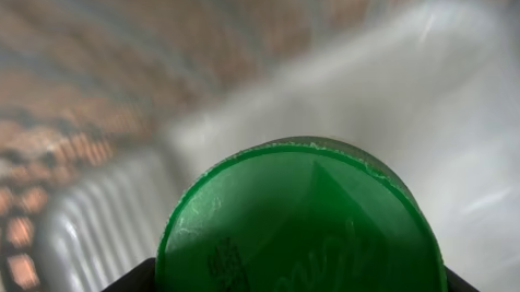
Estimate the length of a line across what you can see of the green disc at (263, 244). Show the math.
Real size ≈ 6.2 cm
Edges: (161, 244), (436, 244)
Size in the image = 436 - 161 = 275 px
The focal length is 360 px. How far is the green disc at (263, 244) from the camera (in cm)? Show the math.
Distance from the camera = focal length · real size / size in the image = 360 · 6.2 / 275 = 8.1 cm
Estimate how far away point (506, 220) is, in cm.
20.8
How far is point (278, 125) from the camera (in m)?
0.237
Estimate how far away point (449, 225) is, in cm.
21.5
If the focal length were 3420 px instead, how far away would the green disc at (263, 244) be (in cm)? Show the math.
Distance from the camera = focal length · real size / size in the image = 3420 · 6.2 / 275 = 77.1 cm
